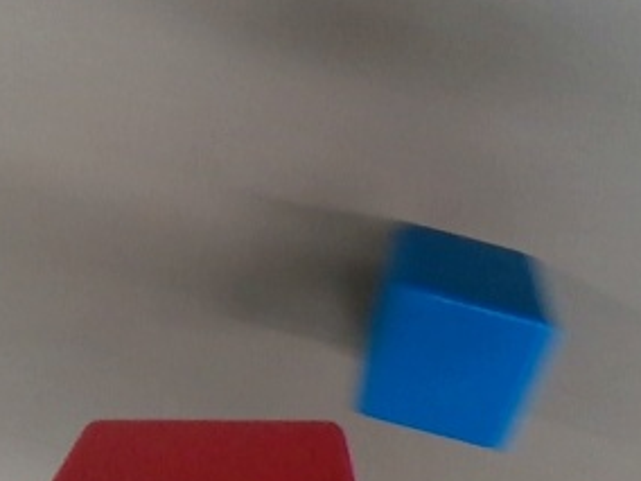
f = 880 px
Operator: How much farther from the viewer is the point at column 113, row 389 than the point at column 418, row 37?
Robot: 6.5 cm
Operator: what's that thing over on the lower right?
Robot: a block
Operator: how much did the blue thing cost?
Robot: i can't tell its price from a photo.
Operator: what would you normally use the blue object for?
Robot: stacking or building
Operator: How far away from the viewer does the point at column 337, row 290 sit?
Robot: 31.9 cm
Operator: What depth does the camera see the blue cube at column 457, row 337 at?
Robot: 26.9 cm
